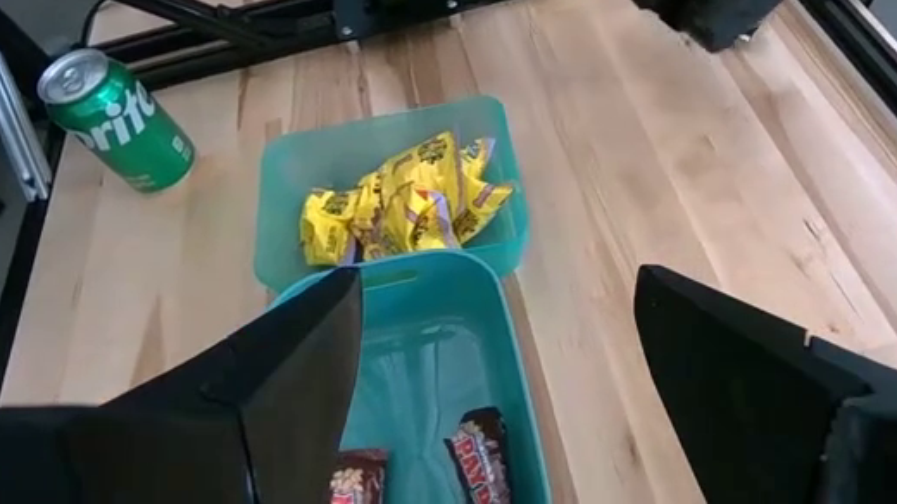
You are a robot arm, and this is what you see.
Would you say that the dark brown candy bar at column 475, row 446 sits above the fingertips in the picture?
No

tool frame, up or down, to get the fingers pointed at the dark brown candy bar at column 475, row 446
Down

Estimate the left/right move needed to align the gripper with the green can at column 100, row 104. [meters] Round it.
Left 0.28 meters

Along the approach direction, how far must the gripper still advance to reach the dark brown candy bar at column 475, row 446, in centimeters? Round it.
17 centimeters

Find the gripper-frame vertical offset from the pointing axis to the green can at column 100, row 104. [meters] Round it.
Down 0.03 meters

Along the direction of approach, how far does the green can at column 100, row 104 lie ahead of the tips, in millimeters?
316 millimeters

